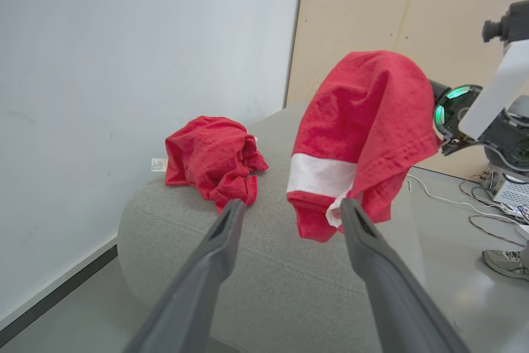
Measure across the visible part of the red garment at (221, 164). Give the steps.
Actual size ~ 17.6 cm
Opposite edges: (169, 136), (257, 183)
Apparent size = sqrt((257 - 169)**2 + (183 - 136)**2) = 100 px
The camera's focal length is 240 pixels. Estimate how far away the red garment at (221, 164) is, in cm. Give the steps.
Depth = focal length * actual size / apparent size = 240 * 17.6 / 100 = 42.2 cm
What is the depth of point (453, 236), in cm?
100.9
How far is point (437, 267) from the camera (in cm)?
84.4
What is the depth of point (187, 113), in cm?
80.8
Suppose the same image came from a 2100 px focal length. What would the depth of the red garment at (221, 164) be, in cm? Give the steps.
Depth = focal length * actual size / apparent size = 2100 * 17.6 / 100 = 369.6 cm
